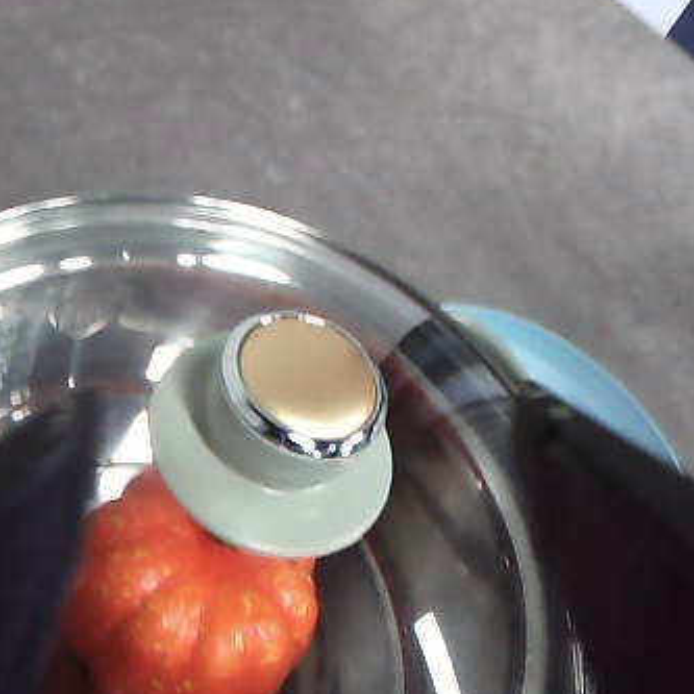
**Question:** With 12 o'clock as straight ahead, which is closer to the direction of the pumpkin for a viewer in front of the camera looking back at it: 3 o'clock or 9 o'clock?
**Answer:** 3 o'clock

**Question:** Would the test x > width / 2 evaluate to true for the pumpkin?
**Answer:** no

